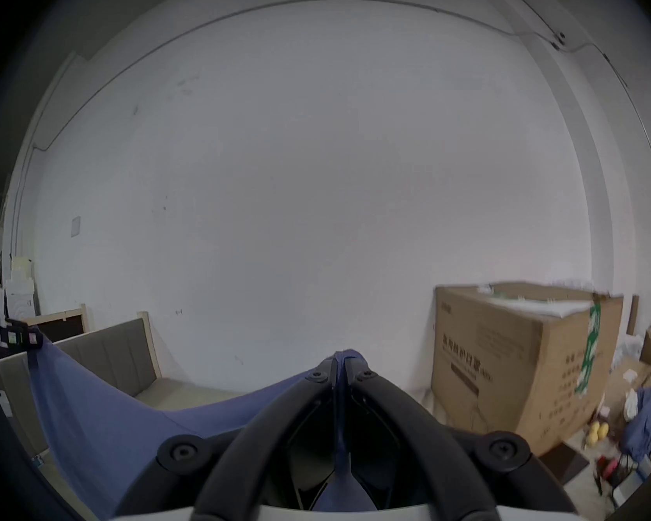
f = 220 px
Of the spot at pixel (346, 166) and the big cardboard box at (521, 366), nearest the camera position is the big cardboard box at (521, 366).
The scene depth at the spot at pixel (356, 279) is 92 centimetres.
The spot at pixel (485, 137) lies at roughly 85 centimetres from the camera.
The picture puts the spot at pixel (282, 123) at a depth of 94 centimetres.
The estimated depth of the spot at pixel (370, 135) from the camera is 91 centimetres.
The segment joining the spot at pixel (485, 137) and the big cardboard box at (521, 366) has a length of 112 centimetres.
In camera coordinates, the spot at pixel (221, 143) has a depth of 97 centimetres.
